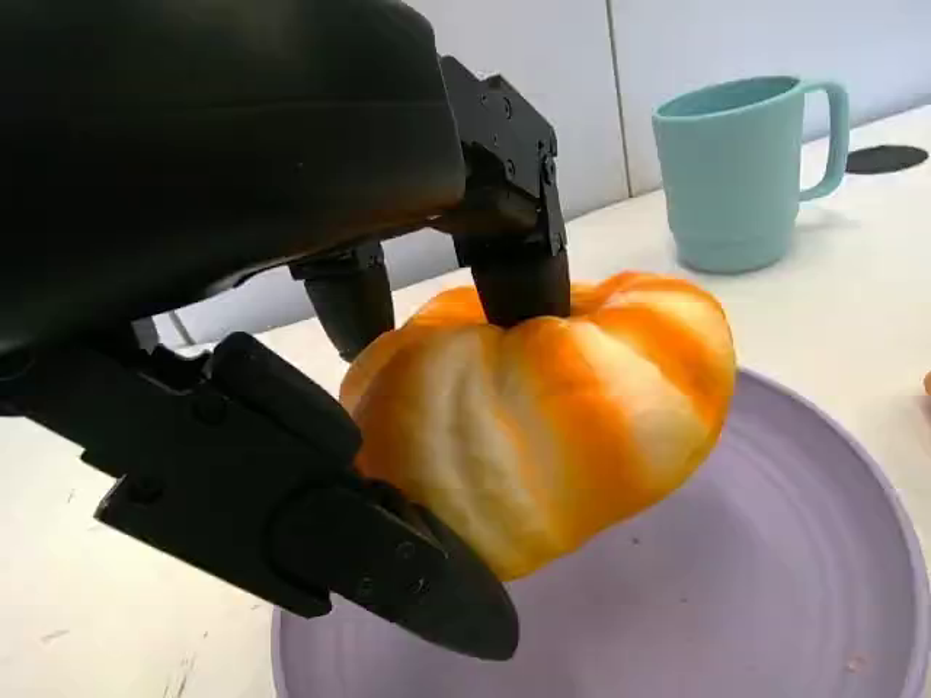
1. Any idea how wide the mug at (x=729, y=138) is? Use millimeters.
That'd be about 108 mm.
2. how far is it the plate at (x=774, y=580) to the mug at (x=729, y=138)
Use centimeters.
Straight line: 23.3 cm.
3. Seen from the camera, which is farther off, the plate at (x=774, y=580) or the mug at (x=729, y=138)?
It's the mug.
